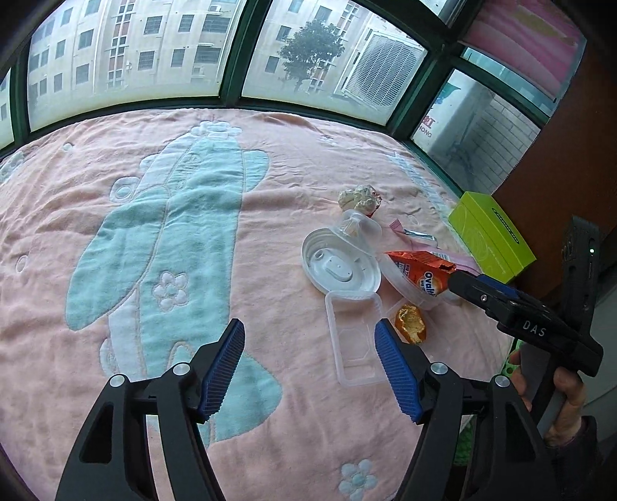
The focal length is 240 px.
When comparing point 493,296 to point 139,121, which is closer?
point 493,296

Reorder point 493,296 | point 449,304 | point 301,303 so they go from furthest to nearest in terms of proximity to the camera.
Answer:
point 449,304
point 301,303
point 493,296

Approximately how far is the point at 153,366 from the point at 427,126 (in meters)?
1.233

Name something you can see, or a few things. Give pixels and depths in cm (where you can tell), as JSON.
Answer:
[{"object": "soft pink blanket", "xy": [116, 193], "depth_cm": 22.2}, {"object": "wooden panel", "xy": [571, 154]}]

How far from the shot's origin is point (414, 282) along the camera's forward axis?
226 millimetres

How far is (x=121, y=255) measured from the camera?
0.607 feet

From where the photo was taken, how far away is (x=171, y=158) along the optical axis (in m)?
0.293

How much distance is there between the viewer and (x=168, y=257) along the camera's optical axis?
0.206m

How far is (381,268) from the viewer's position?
0.254 m

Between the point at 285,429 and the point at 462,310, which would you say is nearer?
the point at 285,429

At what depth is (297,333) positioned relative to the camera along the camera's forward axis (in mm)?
207

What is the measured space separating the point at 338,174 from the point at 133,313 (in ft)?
1.255

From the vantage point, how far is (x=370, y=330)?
0.230 metres

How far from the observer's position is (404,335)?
0.684 feet

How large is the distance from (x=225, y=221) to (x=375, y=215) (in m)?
0.230

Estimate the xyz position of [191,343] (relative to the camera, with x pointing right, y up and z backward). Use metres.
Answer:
(-0.094, -0.066, -0.169)

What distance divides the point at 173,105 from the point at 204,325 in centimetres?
52.3

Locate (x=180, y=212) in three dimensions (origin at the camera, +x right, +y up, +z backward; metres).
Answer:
(-0.146, 0.056, -0.240)
